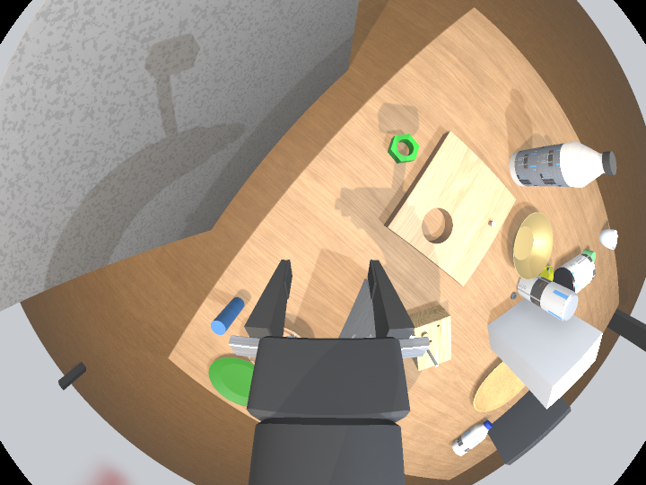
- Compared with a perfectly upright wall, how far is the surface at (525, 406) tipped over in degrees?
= 0
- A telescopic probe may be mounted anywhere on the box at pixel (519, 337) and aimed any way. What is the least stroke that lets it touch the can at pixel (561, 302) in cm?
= 0.8
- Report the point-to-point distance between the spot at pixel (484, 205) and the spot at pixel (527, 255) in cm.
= 17.2
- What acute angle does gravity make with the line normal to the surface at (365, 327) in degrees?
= 90
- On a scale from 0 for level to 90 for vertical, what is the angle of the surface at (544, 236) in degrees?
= 49
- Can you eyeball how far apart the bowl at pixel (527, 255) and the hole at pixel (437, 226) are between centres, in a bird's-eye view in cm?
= 21.6
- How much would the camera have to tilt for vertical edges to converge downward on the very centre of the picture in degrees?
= 11
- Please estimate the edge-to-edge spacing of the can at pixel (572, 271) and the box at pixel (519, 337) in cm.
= 6.8
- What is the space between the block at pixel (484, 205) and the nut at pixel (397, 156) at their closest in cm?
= 2.0
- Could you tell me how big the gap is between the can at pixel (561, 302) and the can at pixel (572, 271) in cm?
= 7.6
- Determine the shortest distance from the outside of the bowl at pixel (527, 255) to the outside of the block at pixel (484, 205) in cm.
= 3.0
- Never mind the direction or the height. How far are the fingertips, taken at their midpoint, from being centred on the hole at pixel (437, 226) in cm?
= 15.7
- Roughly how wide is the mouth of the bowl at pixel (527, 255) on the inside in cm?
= 12.1
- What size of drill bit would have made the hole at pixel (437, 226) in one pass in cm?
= 5.2
